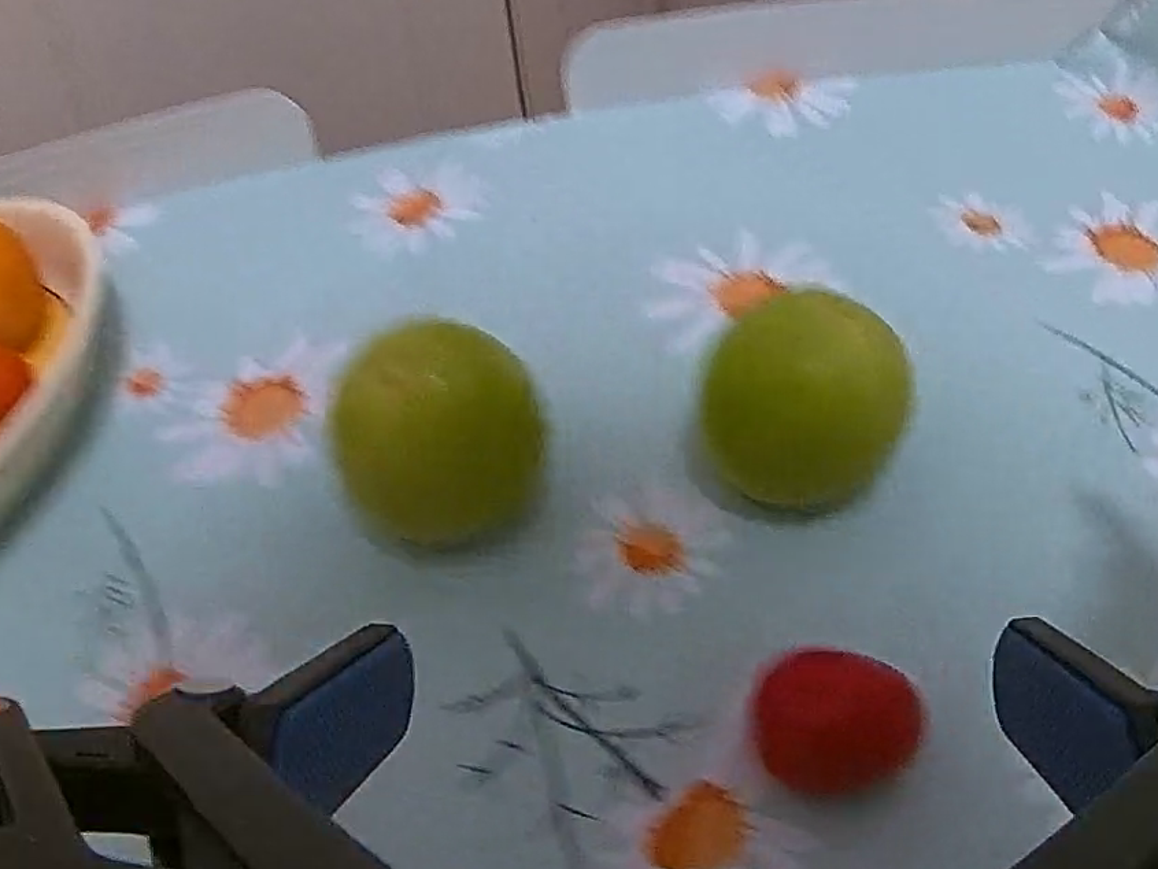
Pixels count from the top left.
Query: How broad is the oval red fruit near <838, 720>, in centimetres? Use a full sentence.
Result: The oval red fruit near <838, 720> has a width of 3.5 centimetres.
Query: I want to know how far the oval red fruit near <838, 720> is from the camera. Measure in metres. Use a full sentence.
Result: The camera sees the oval red fruit near <838, 720> at a depth of 0.191 metres.
